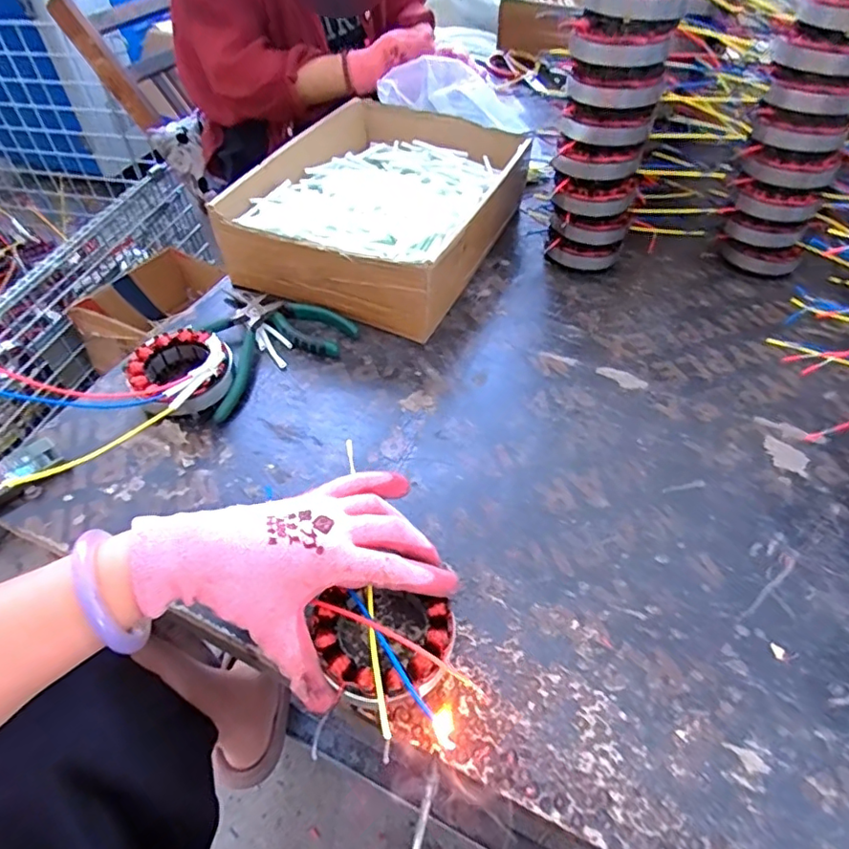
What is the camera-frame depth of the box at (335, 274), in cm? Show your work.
Edge pixels: (227, 189), (478, 268)
Physical span parallel to the image plane ~ 30.3 cm
Span in pixels = sqrt((478 - 227)**2 + (268 - 189)**2) = 263 px
Focal length ~ 560 px
Depth = focal length * physical span / span in pixels = 560 * 30.3 / 263 = 64.5 cm
